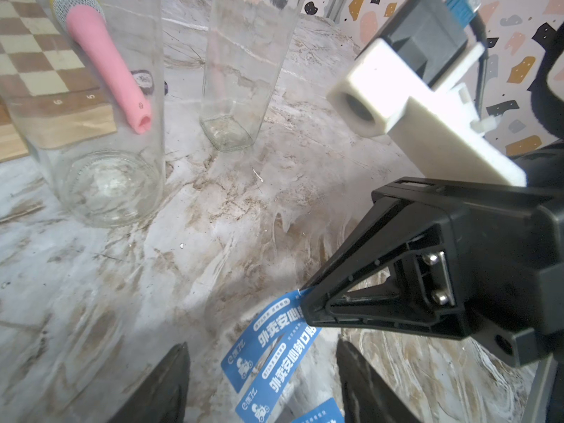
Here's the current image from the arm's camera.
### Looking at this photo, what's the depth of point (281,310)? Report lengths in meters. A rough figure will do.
0.13 meters.

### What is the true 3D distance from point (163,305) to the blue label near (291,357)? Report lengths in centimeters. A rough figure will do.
10 centimeters.

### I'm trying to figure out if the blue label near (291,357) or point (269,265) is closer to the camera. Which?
The blue label near (291,357).

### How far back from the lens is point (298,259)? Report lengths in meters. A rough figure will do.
0.22 meters.

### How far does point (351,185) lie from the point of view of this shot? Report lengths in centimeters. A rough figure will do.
31 centimeters.

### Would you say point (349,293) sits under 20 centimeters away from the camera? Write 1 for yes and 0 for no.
1

